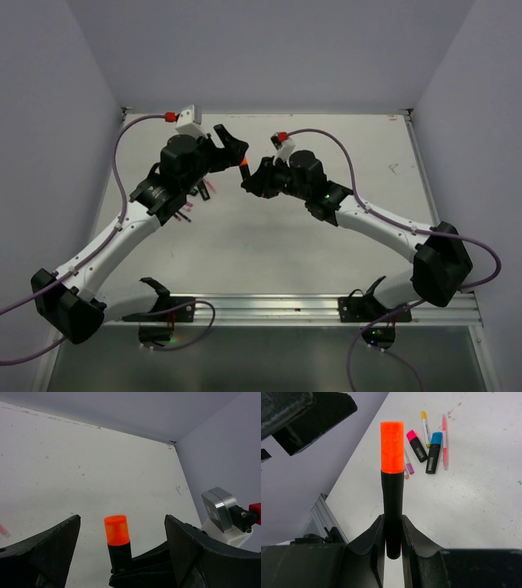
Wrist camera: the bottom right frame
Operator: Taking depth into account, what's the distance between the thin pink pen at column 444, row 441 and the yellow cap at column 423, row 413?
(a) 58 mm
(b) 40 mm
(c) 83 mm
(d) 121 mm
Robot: d
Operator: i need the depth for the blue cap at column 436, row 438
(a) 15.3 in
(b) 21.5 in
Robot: a
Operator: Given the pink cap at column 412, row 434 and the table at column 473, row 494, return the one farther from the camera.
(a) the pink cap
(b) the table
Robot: a
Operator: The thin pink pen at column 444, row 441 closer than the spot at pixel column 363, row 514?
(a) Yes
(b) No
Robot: a
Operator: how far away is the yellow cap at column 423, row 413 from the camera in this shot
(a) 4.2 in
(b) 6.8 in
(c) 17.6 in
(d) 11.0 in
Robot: c
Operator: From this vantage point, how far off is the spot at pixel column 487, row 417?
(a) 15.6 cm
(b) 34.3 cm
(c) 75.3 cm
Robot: b
